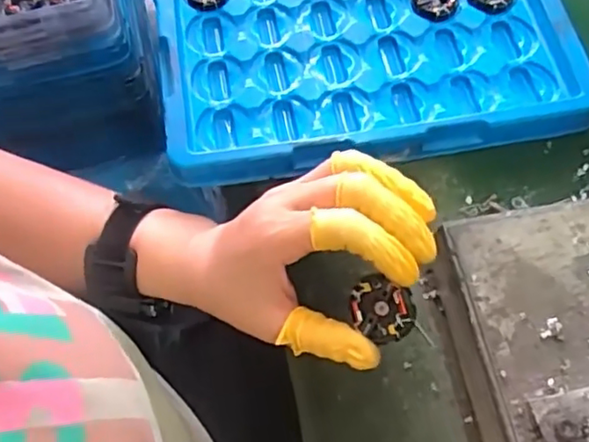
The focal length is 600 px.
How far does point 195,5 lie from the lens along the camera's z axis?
16.23 inches

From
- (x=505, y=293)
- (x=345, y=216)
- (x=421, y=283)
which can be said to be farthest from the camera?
(x=421, y=283)

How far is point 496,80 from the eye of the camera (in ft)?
1.304

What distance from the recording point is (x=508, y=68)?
1.315 ft

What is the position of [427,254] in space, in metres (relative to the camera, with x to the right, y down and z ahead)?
(0.062, 0.014, 0.294)

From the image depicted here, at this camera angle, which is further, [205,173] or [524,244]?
[205,173]

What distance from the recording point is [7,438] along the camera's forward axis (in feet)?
0.785

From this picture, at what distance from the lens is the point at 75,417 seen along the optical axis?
10.40 inches

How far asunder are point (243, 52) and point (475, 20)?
0.536 ft

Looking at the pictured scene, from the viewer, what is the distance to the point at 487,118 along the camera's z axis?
14.65 inches

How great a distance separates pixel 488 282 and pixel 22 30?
0.401m

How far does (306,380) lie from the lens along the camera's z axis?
1.121ft

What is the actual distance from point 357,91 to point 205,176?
115 mm

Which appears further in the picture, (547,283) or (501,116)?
(501,116)

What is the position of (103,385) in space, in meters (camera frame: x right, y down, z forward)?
(-0.088, 0.073, 0.283)

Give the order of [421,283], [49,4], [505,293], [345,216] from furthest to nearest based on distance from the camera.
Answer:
1. [49,4]
2. [421,283]
3. [505,293]
4. [345,216]

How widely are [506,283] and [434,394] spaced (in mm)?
74

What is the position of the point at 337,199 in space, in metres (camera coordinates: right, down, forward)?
(0.020, -0.012, 0.289)

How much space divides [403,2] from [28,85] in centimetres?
34.0

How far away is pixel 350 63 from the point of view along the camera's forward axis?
0.400m

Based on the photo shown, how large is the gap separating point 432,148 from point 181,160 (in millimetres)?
158

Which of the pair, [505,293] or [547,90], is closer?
[505,293]

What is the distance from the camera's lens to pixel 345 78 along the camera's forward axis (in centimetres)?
39.9
